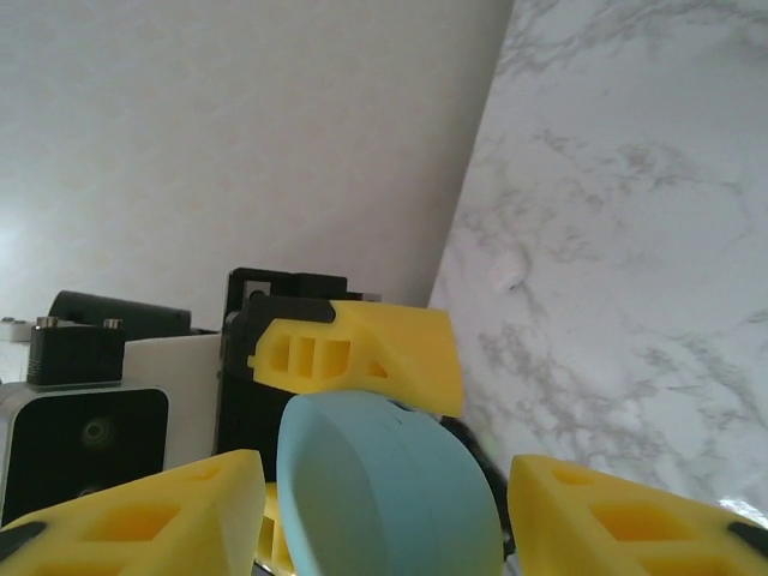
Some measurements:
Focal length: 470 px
you're the gripper. is the teal case at (382, 495) less than 2 in from your fingertips? -> yep
